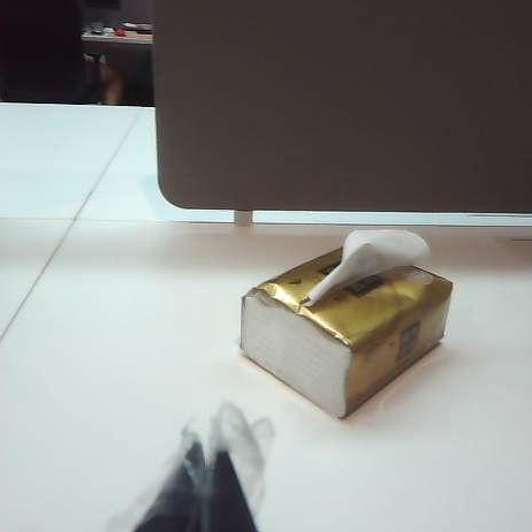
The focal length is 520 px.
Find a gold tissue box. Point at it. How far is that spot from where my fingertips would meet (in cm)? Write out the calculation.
Where the fingertips would meet: at (206, 466), depth ≈ 9.5 cm
Gold tissue box: at (341, 348), depth ≈ 32.6 cm
Ahead = object depth - fingertip depth = 32.6 - 9.5 = 23.1 cm
Right of the fingertips ≈ 6.2 cm
Down from the fingertips ≈ 1.9 cm
Straight-line distance = √(ahead² + right² + down²) = √(23.1² + 6.2² + 1.9²) = 24.0 cm
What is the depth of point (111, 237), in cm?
58.6
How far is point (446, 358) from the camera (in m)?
0.41
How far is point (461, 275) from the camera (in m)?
0.54
